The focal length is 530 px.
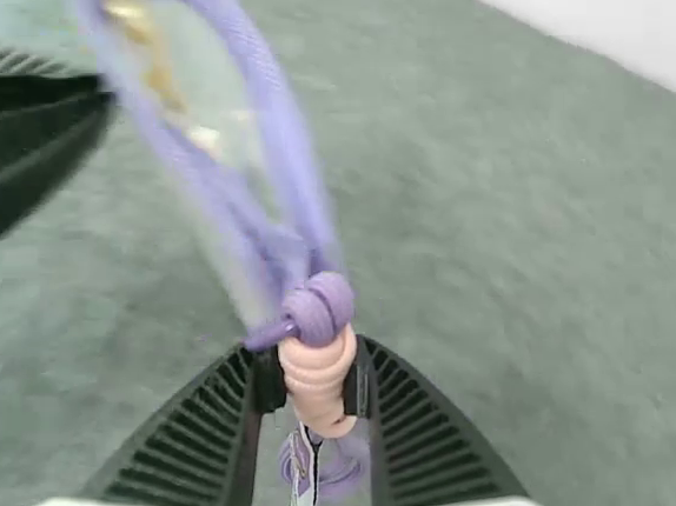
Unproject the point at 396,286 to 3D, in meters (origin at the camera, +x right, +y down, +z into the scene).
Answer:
(0.039, 0.022, 0.354)

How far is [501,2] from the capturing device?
46.7 cm

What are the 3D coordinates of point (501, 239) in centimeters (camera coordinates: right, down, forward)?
(11.5, -1.0, 37.9)

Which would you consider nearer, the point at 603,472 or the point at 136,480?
the point at 136,480

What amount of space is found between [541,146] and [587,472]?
0.768 feet

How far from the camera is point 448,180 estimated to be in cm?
39.1

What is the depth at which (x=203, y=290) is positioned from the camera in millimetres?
333

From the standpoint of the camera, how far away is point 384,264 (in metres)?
0.359

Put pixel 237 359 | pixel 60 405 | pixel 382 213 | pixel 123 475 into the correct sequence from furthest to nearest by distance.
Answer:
pixel 382 213
pixel 60 405
pixel 237 359
pixel 123 475

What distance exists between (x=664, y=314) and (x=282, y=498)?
288 mm

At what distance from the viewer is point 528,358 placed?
349mm

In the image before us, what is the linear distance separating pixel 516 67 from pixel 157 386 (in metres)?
0.367

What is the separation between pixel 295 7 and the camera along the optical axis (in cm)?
43.1

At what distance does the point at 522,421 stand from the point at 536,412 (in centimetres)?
1.2

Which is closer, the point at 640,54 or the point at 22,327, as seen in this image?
the point at 22,327

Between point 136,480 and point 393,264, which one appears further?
point 393,264

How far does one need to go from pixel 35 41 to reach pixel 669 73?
1.654 ft

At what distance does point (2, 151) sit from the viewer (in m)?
0.159

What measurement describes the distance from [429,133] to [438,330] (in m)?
0.152

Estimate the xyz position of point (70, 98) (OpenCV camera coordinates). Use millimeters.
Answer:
(-84, -49, 169)

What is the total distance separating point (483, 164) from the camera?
1.317 feet

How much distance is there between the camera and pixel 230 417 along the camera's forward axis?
0.103 m

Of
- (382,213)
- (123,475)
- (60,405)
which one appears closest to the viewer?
(123,475)
